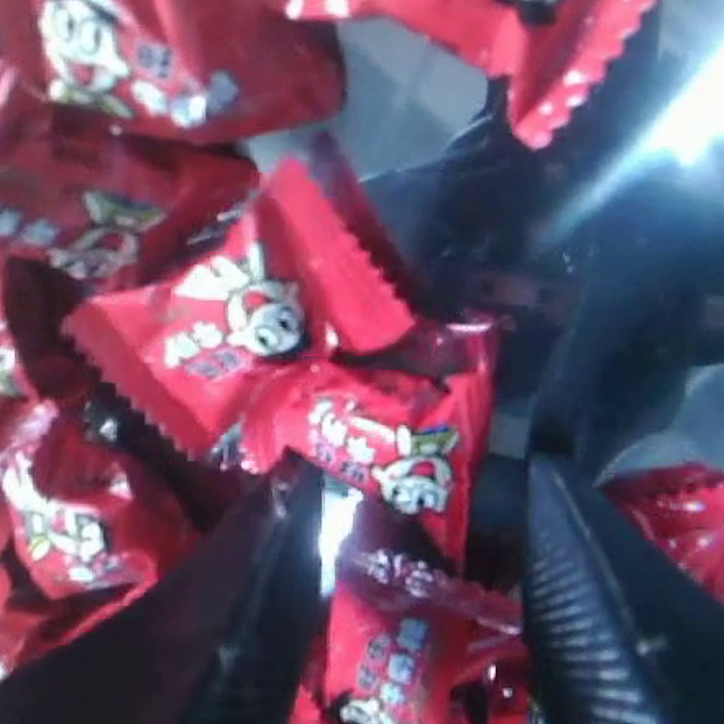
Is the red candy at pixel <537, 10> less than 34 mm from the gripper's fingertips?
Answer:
No
